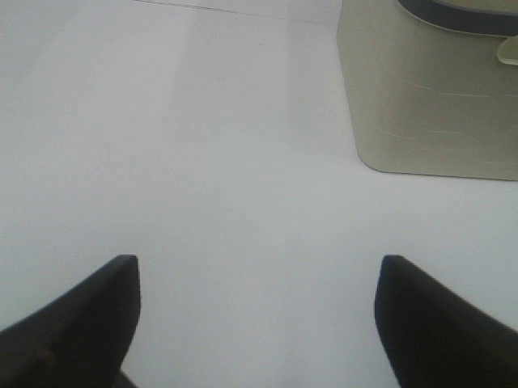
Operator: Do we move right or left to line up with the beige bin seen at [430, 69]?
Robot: right
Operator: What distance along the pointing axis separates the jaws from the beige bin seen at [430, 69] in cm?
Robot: 23.7
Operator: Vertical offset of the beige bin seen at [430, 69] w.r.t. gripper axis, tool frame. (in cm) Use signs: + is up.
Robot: 3.8
